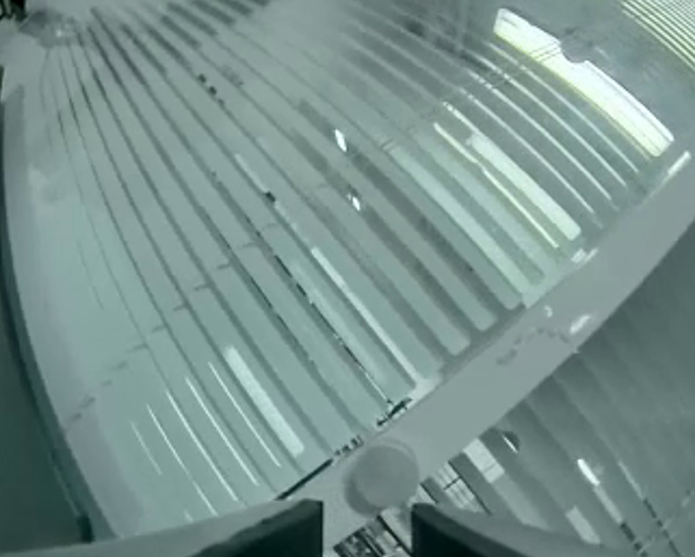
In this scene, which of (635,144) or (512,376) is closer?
(512,376)

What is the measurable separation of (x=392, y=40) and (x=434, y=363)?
26.5 centimetres

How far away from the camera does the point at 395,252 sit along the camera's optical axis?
19.0cm

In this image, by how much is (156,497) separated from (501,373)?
207 millimetres

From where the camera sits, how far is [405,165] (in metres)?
0.212

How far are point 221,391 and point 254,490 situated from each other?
60 millimetres

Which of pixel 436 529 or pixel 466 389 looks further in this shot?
pixel 466 389

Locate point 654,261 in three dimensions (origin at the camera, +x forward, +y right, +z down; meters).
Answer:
(0.138, 0.166, -0.017)

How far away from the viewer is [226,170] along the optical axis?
0.790 feet

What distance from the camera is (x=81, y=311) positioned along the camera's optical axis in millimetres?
215

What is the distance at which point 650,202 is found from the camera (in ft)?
0.508

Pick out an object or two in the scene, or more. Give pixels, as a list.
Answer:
- window blinds (304,202)

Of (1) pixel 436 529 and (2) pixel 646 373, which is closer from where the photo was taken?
(1) pixel 436 529

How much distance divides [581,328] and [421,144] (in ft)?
0.504

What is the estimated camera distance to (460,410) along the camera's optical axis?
133 millimetres

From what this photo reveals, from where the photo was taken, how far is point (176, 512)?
0.149 metres

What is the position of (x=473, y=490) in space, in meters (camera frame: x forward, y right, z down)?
(0.133, 0.062, 0.104)

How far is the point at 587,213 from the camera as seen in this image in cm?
17.5
